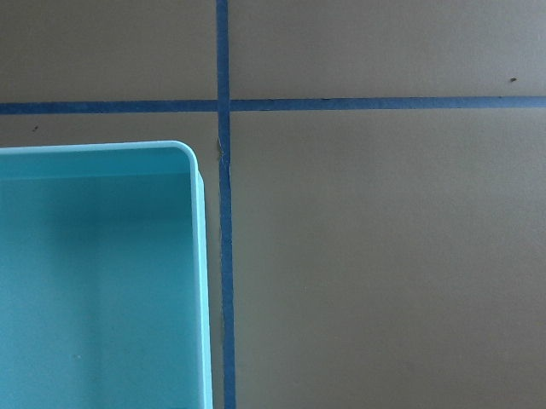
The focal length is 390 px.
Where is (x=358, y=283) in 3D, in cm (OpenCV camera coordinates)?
(7.5, 7.1, 34.9)

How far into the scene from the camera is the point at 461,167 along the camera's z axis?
353 mm

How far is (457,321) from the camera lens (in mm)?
353

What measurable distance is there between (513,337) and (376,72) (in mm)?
269

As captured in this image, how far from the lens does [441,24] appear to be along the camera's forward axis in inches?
13.89

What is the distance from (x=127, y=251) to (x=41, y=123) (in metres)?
0.132

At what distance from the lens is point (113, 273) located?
336 millimetres

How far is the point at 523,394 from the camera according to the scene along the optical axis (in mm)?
355

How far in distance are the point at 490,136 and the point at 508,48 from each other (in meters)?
0.082

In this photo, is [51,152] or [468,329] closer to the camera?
[51,152]

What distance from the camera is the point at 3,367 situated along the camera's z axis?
33.1 cm

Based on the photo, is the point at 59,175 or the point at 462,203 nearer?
the point at 59,175

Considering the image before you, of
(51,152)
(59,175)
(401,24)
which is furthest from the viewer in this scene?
(401,24)

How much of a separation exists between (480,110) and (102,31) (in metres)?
0.339

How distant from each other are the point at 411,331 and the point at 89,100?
34.6 centimetres

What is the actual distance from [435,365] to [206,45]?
34.8cm

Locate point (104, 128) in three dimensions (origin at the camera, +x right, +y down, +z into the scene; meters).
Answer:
(-0.145, -0.064, 0.338)

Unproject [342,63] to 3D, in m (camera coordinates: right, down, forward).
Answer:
(0.060, -0.123, 0.348)

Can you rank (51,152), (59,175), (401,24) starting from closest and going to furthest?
(51,152) < (59,175) < (401,24)

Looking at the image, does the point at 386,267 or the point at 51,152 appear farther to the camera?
the point at 386,267

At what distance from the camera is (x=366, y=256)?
0.349 metres

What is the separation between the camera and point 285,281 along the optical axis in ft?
1.134

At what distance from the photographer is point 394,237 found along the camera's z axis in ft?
1.149
